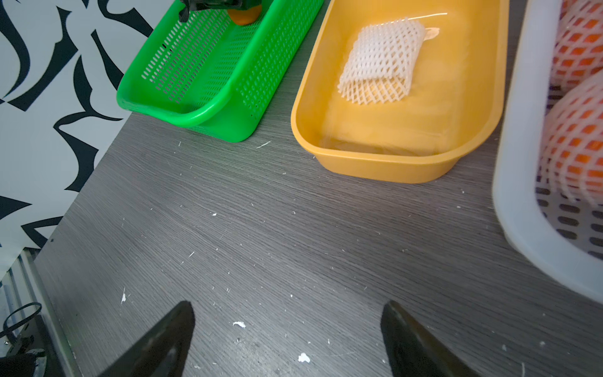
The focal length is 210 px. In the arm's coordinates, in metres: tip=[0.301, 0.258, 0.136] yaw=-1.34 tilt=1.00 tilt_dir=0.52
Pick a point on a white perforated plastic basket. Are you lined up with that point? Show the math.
White perforated plastic basket: pixel (535, 216)
Spot straight below the gripper: (344, 309)
Gap right in the picture ~ 0.101 m
Gap up in the picture ~ 0.032 m
Picture right, in the arm's axes = (cos(yaw), sin(yaw)) = (cos(-1.34), sin(-1.34)) = (0.229, -0.973)
Picture up, in the arm's axes = (-sin(yaw), cos(yaw)) = (0.973, 0.229)
Move = gap right * picture right + gap up * picture up = 0.101 * (0.229, -0.973) + 0.032 * (0.973, 0.229) = (0.054, -0.091) m
New position = tip + move = (0.301, 0.258) + (0.054, -0.091) = (0.355, 0.167) m
Distance to move = sqrt(0.054**2 + (-0.091)**2) = 0.106 m
Lined up (within 0.02 m)? 0.106 >= 0.02, so no
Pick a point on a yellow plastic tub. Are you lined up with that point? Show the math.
Yellow plastic tub: pixel (405, 140)
Spot straight below the gripper: (344, 309)
Gap right in the picture ~ 0.082 m
Gap up in the picture ~ 0.147 m
Picture right, in the arm's axes = (cos(yaw), sin(yaw)) = (cos(-1.34), sin(-1.34)) = (0.229, -0.973)
Picture up, in the arm's axes = (-sin(yaw), cos(yaw)) = (0.973, 0.229)
Move = gap right * picture right + gap up * picture up = 0.082 * (0.229, -0.973) + 0.147 * (0.973, 0.229) = (0.162, -0.046) m
New position = tip + move = (0.301, 0.258) + (0.162, -0.046) = (0.463, 0.212) m
Distance to move = sqrt(0.162**2 + (-0.046)**2) = 0.168 m
Lined up (within 0.02 m)? 0.168 >= 0.02, so no
